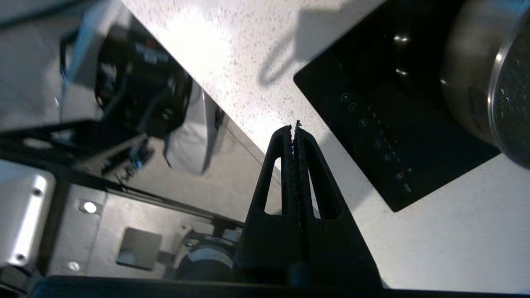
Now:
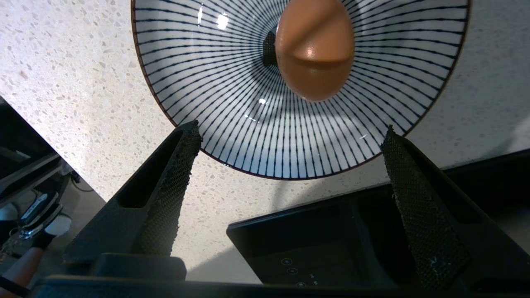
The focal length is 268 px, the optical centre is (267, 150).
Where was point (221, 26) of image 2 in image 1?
out of view
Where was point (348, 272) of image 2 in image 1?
[397, 96]
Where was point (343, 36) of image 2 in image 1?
out of view
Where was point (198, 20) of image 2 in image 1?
out of view
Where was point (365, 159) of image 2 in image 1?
out of view
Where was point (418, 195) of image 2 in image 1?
on the gripper
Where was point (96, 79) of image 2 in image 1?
out of view
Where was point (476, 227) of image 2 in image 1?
on the gripper
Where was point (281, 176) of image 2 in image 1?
out of view
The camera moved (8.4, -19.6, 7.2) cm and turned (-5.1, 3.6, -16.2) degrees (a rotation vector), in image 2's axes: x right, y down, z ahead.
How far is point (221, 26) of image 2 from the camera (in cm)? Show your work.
In image 1: out of view, so can't triangulate
Estimated depth ~ 16.6 cm
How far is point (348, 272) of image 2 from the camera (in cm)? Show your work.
In image 1: (397, 96)
Lens distortion: small
With the camera's turn undone = (397, 96) rotated by (5.1, -3.6, 16.2) degrees = (392, 109)
Shift in y = 109 - 272 = -163 px
Pixels from centre = 109 - 150 = -41 px
Depth = (focal length * move down - pixels from centre * move ahead) / shift = (268 * (-19.6) - (-41) * 7.2) / (-163) = (-5252.8 - (-295.2)) / (-163) = -4957.6 / (-163) = 30.4 cm
